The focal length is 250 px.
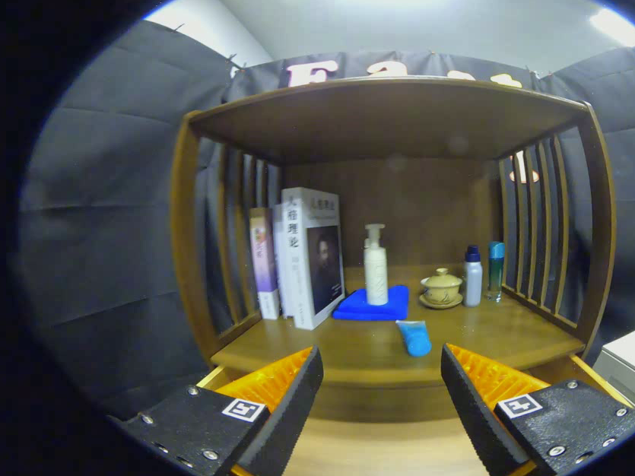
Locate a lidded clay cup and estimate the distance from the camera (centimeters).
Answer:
[441,288], 40.0 centimeters

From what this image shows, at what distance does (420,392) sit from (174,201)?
15.84 inches

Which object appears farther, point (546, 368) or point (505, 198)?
point (505, 198)

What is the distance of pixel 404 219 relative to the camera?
1.763ft

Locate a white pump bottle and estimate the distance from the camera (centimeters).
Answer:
(376, 266), 45.3 centimeters

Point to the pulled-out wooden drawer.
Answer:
(386,455)

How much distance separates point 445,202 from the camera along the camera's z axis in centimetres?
51.0

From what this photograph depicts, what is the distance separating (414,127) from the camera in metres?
0.33

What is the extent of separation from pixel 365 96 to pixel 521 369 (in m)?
0.41

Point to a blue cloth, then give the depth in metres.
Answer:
(373, 312), 0.415 metres

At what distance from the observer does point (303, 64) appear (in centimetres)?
100.2

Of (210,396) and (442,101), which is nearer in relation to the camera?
(210,396)

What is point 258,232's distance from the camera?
441 millimetres

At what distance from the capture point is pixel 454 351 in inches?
4.57

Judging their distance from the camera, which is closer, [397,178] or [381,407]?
[381,407]

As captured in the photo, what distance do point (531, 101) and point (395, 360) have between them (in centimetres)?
40.9

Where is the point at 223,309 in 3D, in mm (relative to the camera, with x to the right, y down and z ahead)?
(-402, 321, 937)

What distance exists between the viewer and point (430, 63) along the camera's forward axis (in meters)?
0.84

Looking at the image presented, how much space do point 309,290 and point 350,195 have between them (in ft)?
0.94

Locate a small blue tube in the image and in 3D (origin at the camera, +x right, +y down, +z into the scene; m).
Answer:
(414,337), at (0.120, 0.150, 0.280)

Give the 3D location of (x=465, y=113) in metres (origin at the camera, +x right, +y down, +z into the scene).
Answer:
(0.181, -0.194, 0.247)

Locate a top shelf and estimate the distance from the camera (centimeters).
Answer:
(386,112), 28.2 centimeters

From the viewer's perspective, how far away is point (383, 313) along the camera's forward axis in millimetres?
408
